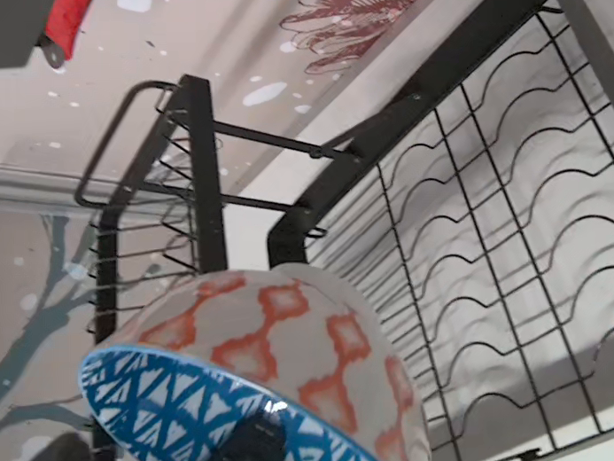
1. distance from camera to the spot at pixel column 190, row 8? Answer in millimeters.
~627 millimeters
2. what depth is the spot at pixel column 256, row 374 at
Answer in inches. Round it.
~6 inches
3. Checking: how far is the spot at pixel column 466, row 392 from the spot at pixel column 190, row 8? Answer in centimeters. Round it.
~44 centimeters
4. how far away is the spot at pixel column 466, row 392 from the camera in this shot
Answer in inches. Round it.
~19 inches
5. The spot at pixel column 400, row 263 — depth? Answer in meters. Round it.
~0.56 meters
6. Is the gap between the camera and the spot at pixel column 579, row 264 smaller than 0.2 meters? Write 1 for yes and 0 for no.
0
